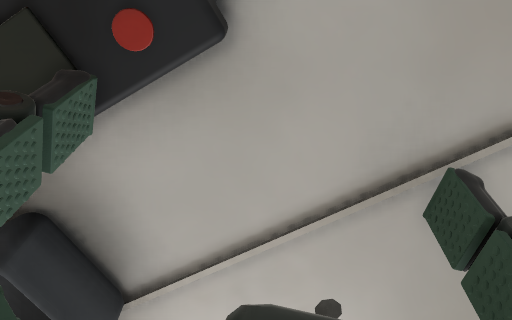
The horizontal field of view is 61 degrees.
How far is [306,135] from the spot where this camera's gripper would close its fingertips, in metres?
0.038

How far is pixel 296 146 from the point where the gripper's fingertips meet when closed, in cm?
3.8

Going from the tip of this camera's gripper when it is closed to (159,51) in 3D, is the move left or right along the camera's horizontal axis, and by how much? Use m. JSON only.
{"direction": "left", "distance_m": 0.044}

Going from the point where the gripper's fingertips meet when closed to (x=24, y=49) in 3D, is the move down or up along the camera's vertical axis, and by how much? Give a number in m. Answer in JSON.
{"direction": "up", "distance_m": 0.039}

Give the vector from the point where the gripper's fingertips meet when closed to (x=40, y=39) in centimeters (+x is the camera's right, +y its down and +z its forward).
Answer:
(-8.9, -4.2, -0.5)

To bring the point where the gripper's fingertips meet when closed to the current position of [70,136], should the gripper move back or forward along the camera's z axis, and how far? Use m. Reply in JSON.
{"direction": "back", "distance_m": 0.024}

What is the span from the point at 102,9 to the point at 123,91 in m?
0.032

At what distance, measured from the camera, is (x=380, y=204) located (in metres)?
0.222

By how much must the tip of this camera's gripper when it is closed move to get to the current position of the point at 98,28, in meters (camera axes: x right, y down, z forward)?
(-0.066, -0.046, -0.005)

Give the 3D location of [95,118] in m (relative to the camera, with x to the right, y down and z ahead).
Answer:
(-0.075, -0.020, 0.205)

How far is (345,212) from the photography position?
8.66 inches

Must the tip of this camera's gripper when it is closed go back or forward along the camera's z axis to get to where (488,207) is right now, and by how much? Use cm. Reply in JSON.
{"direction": "back", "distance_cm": 2.5}

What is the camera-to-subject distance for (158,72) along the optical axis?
6.88 inches

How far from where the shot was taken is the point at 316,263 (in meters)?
0.242

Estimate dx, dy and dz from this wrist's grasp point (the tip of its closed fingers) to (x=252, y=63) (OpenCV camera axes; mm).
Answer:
(-7, -38, 17)

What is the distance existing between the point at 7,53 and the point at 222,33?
0.278 ft

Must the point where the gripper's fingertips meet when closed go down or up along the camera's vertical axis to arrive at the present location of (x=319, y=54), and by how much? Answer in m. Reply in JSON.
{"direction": "up", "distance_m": 0.041}

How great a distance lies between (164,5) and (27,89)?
6.7 centimetres

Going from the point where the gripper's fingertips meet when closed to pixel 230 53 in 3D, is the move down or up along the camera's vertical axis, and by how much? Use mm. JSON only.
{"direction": "up", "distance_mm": 42}

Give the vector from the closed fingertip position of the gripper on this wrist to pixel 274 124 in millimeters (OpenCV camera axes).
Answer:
(3, -12, 31)
